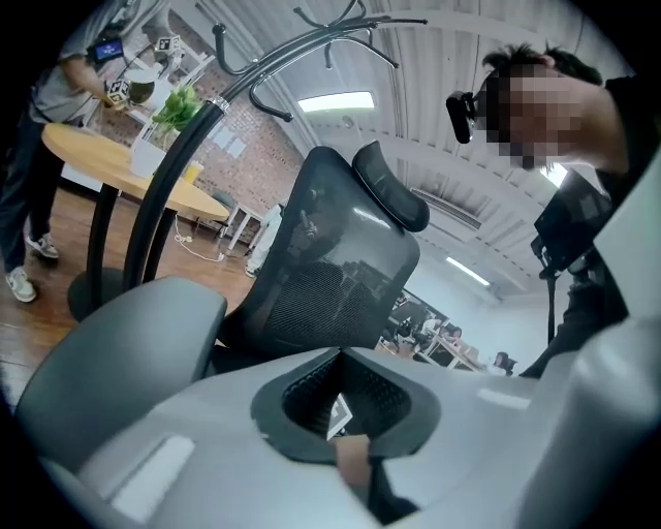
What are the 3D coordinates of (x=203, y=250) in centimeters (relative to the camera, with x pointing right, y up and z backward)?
(-162.9, 19.9, -161.7)

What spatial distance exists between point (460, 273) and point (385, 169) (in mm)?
4060

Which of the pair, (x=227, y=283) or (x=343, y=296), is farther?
(x=227, y=283)

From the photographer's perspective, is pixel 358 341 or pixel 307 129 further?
pixel 307 129

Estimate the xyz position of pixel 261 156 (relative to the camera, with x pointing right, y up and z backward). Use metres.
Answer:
(-1.267, 1.928, -2.259)

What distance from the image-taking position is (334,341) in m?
0.41

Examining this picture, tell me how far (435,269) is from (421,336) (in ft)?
5.54

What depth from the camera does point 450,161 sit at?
149.5 centimetres

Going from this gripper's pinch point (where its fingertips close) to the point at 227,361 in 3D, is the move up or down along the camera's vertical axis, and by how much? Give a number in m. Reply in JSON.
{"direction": "down", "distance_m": 0.156}

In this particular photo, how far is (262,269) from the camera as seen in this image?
0.29 m

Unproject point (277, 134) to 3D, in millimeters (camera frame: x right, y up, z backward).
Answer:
(-1018, 2360, -2214)

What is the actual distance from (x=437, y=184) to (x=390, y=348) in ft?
9.50

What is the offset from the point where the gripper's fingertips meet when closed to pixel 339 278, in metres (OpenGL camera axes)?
(0.005, 0.024, -0.272)

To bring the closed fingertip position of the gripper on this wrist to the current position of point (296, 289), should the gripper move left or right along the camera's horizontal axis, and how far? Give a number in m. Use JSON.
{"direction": "left", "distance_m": 0.088}

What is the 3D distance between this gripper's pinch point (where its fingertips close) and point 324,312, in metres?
0.27

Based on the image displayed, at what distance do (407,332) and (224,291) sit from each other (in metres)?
3.03

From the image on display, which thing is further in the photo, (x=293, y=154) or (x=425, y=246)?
(x=425, y=246)

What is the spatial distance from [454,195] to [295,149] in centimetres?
302.9

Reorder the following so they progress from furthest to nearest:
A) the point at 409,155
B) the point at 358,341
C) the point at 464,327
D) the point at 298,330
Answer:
the point at 464,327 → the point at 409,155 → the point at 358,341 → the point at 298,330

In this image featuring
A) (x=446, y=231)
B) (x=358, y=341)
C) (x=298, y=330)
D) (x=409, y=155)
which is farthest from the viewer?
(x=446, y=231)

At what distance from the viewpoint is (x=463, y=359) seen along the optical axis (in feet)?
4.72

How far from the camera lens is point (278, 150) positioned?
7.878 feet

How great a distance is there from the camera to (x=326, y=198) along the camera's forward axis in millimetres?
338

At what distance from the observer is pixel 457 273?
325.7 cm

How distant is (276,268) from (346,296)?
0.20 metres

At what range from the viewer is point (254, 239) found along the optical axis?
9.191 ft

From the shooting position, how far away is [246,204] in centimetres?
248.9
